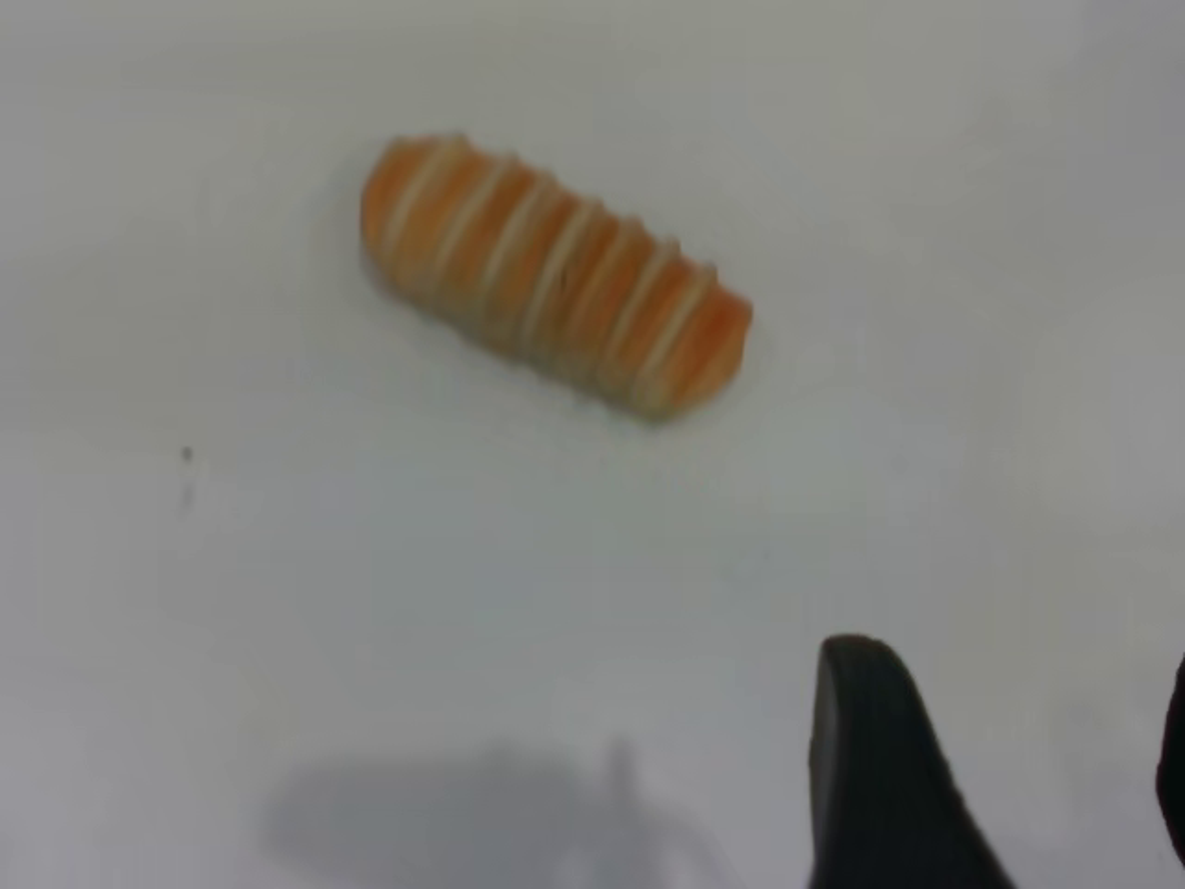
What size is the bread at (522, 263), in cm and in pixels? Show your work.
Real span ≈ 13.4 cm
Opposite edges: (365, 182), (735, 373)
Span in pixels = √((735 − 365)² + (373 − 182)²) = 416 px
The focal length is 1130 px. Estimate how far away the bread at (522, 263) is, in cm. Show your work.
Distance from the camera = focal length × real span ÷ span in pixels = 1130 × 13.4 ÷ 416 = 36.4 cm
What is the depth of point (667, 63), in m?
0.439
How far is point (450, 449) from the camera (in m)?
0.377
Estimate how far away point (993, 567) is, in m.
0.379
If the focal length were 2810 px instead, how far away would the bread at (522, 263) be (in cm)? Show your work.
Distance from the camera = focal length × real span ÷ span in pixels = 2810 × 13.4 ÷ 416 = 90.5 cm
